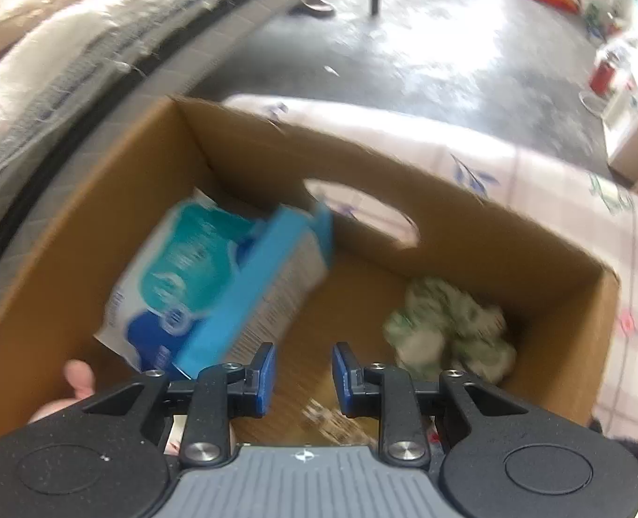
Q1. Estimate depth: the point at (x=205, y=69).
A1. 60.6 cm or so.

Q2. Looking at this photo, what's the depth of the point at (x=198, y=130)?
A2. The point at (x=198, y=130) sits about 21.7 cm away.

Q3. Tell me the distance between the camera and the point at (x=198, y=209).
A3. 23.8 cm or so.

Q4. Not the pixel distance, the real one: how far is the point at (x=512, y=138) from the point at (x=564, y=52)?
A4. They're about 76.4 cm apart.

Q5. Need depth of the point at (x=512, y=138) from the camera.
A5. Approximately 80.9 cm.

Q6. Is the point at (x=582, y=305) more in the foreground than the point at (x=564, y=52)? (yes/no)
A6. yes

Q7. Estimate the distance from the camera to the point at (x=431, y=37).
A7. About 101.8 cm.

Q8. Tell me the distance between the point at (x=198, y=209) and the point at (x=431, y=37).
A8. They're about 119.0 cm apart.

